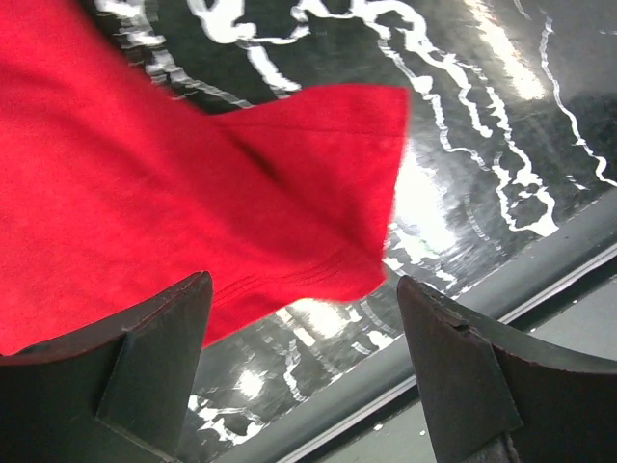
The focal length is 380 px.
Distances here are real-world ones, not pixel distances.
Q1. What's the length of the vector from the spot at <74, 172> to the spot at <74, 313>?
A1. 8.1 cm.

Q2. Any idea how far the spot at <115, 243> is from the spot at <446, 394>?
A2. 16.7 cm.

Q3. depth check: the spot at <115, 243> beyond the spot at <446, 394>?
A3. Yes.

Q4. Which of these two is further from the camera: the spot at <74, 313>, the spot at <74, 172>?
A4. The spot at <74, 313>.

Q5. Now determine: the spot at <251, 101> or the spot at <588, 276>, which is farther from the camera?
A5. The spot at <588, 276>.

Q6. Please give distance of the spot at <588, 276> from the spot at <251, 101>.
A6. 20.4 cm.

